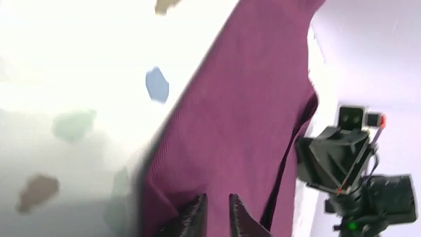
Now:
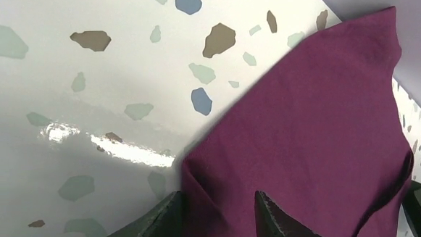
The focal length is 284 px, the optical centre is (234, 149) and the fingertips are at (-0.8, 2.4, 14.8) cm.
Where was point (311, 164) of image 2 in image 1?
[255, 129]
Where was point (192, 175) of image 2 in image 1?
[154, 187]
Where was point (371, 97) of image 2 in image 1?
[296, 45]
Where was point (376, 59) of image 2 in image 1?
[307, 3]
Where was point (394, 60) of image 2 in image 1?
[319, 4]
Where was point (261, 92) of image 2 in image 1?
[218, 57]
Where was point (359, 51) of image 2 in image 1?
out of view
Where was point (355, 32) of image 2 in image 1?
out of view
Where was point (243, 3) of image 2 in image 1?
out of view
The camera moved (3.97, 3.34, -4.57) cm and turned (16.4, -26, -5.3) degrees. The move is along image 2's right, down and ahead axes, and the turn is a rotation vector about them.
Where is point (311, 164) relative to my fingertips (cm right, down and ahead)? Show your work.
Same point in image 1: (255, 129)
Lens distortion: small
Corrected for the turn = (255, 129) rotated by (-16.4, 26, 5.3) degrees = (401, 225)
Shift in x = 401 - 311 = 90 px
Pixels from centre = 401 - 234 = 167 px
Depth = (focal length × move right - pixels from centre × move ahead) / shift = (284 × 3.97 - 167 × (-4.57)) / 90 = (1127.48 - (-763.19)) / 90 = 1890.67 / 90 = 21.0 cm
Right of the camera = (x - centre x) × depth / focal length = (311 - 234) × 21.0 / 284 = 5.7 cm
Down from the camera = (y - centre y) × depth / focal length = (164 - 149) × 21.0 / 284 = 1.1 cm
From the fingertips = (right, down, depth) - fingertips = (5.7, 1.1, 21.0) - (-0.8, 2.4, 14.8) = (6.5, -1.3, 6.2) cm
Would closing now pinch that exact spot? no
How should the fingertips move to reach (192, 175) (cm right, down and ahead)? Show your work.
Same point in image 1: (154, 187)
Lens distortion: small
Corrected for the turn = (154, 187) rotated by (-16.4, 26, 5.3) degrees = (278, 273)
Shift in y = 273 - 175 = 98 px
Pixels from centre = 273 - 149 = 124 px
Depth = (focal length × move down - pixels from centre × move ahead) / shift = (284 × 3.34 - 124 × (-4.57)) / 98 = (948.56 - (-566.68)) / 98 = 1515.24 / 98 = 15.5 cm
Right of the camera = (x - centre x) × depth / focal length = (192 - 234) × 15.5 / 284 = -2.3 cm
Down from the camera = (y - centre y) × depth / focal length = (175 - 149) × 15.5 / 284 = 1.4 cm
From the fingertips = (right, down, depth) - fingertips = (-2.3, 1.4, 15.5) - (-0.8, 2.4, 14.8) = (-1.5, -1.0, 0.7) cm
Would closing now pinch that exact spot? maybe
